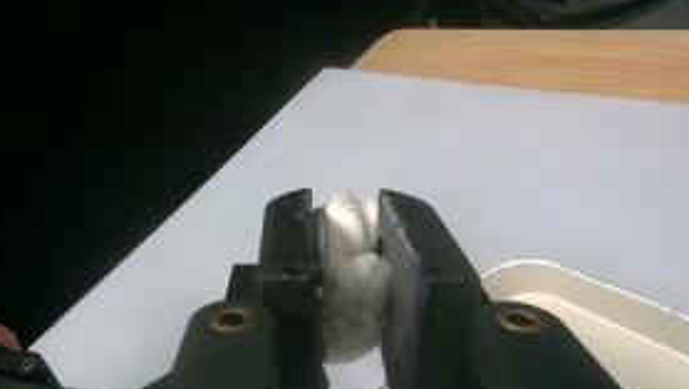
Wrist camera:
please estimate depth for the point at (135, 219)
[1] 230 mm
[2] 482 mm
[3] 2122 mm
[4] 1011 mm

4

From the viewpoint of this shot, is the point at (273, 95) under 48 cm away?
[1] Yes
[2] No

2

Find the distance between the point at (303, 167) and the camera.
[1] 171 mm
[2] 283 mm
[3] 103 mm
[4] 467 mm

4

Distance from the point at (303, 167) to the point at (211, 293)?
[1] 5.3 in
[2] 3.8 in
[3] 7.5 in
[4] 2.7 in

1

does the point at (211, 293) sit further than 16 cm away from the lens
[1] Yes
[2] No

1

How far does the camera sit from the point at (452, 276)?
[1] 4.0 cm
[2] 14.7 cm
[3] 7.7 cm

3

